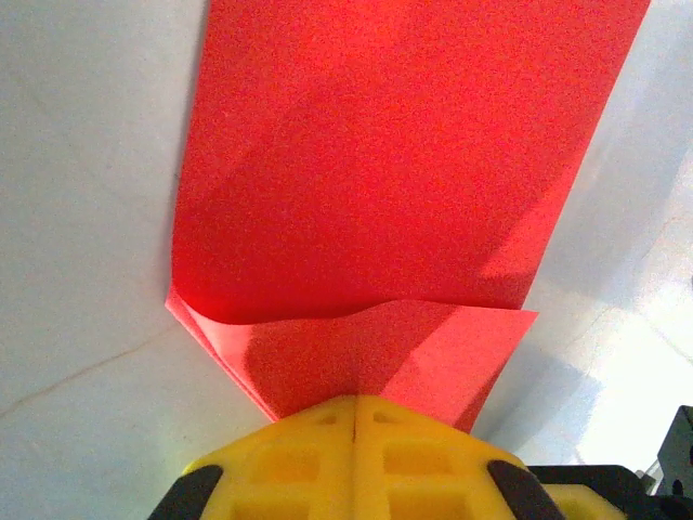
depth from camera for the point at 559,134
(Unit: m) Around 0.105 m.
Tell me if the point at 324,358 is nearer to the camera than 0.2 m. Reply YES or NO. YES.
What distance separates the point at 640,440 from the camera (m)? It's roughly 0.343 m from the lens.
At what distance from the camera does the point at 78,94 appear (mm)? About 46 mm.
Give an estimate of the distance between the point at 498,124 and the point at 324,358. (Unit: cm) Straight line: 6.1 cm.
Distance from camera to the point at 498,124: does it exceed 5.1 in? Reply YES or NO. NO.
